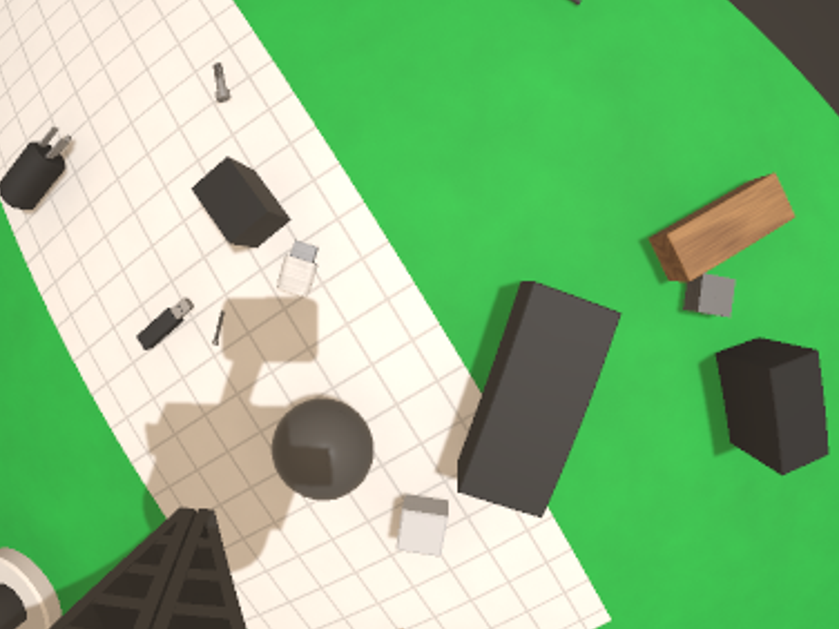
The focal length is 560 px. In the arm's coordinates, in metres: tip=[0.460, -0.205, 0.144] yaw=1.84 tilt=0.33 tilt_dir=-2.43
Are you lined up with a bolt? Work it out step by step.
Bolt: at (219, 79)
Where the gripper would land: (362, 367)
Error right in the image ≈ -0.089 m
Error up in the image ≈ 0.178 m
Image right, in the arm's axes = (cos(yaw), sin(yaw)) = (cos(1.84), sin(1.84)) = (-0.266, 0.964)
Image up, in the arm's axes = (-sin(yaw), cos(yaw)) = (-0.964, -0.266)
Move = error right · image right + error up · image up = -0.089 · (-0.266, 0.964) + 0.178 · (-0.964, -0.266) = (-0.148, -0.133) m
Goal = tip + move = (0.460, -0.205) + (-0.148, -0.133) = (0.312, -0.338) m
Distance to move = √((-0.148)² + (-0.133)²) = 0.199 m
Lined up (within 0.02 m)? 0.199 ≥ 0.02, so no
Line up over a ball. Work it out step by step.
Ball: at (322, 449)
Where the gripper would land: (362, 367)
Error right in the image ≈ -0.011 m
Error up in the image ≈ -0.033 m
Image right, in the arm's axes = (cos(yaw), sin(yaw)) = (cos(1.84), sin(1.84)) = (-0.266, 0.964)
Image up, in the arm's axes = (-sin(yaw), cos(yaw)) = (-0.964, -0.266)
Move = error right · image right + error up · image up = -0.011 · (-0.266, 0.964) + (-0.033) · (-0.964, -0.266) = (0.035, -0.002) m
Goal = tip + move = (0.460, -0.205) + (0.035, -0.002) = (0.495, -0.207) m
Distance to move = √(0.035² + (-0.002)²) = 0.035 m
Already lined up (within 0.02 m)? 0.035 ≥ 0.02, so no
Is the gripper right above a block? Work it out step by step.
Block: at (534, 398)
Where the gripper would land: (362, 367)
Error right in the image ≈ 0.093 m
Error up in the image ≈ -0.005 m
Image right, in the arm's axes = (cos(yaw), sin(yaw)) = (cos(1.84), sin(1.84)) = (-0.266, 0.964)
Image up, in the arm's axes = (-sin(yaw), cos(yaw)) = (-0.964, -0.266)
Move = error right · image right + error up · image up = 0.093 · (-0.266, 0.964) + (-0.005) · (-0.964, -0.266) = (-0.020, 0.091) m
Goal = tip + move = (0.460, -0.205) + (-0.020, 0.091) = (0.440, -0.114) m
Distance to move = √((-0.020)² + 0.091²) = 0.093 m
Lined up (within 0.02 m)? 0.093 ≥ 0.02, so no
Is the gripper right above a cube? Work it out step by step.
Cube: at (422, 525)
Where the gripper would land: (362, 367)
Error right in the image ≈ 0.039 m
Error up in the image ≈ -0.085 m
Image right, in the arm's axes = (cos(yaw), sin(yaw)) = (cos(1.84), sin(1.84)) = (-0.266, 0.964)
Image up, in the arm's axes = (-sin(yaw), cos(yaw)) = (-0.964, -0.266)
Move = error right · image right + error up · image up = 0.039 · (-0.266, 0.964) + (-0.085) · (-0.964, -0.266) = (0.072, 0.060) m
Goal = tip + move = (0.460, -0.205) + (0.072, 0.060) = (0.532, -0.145) m
Distance to move = √(0.072² + 0.060²) = 0.094 m
Lined up (within 0.02 m)? 0.094 ≥ 0.02, so no
